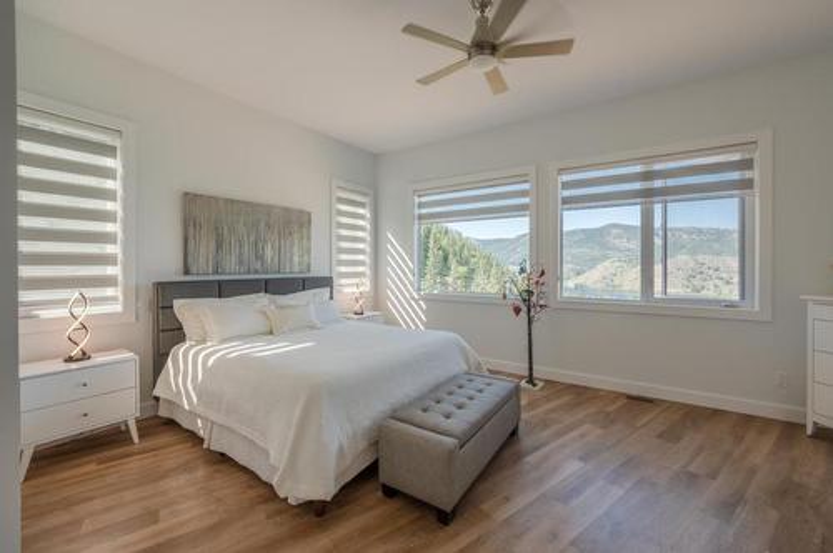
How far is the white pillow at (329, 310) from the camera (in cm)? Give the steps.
Endpoints: (315, 314), (339, 309)
Physical size ≈ 26.1 cm
Apparent size = sqrt((339 - 315)^2 + (314 - 309)^2) = 25 px
Focal length ≈ 370 px
Depth = focal length * physical size / apparent size = 370 * 26.1 / 25 = 386.3 cm
